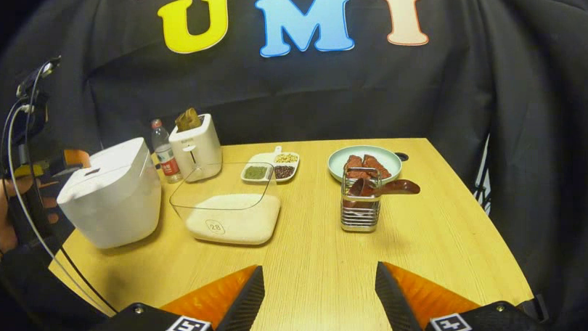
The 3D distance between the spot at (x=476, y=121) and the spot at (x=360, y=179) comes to 65 cm.
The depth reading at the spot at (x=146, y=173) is 47 cm.
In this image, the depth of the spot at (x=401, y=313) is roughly 8 cm.
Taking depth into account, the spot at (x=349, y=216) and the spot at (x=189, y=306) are 35 cm apart.
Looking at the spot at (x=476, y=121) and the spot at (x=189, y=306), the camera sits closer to the spot at (x=189, y=306).
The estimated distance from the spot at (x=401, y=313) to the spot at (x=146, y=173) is 56 cm.
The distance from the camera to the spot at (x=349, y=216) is 40 cm.
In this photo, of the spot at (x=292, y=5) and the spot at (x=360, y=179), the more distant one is the spot at (x=292, y=5).
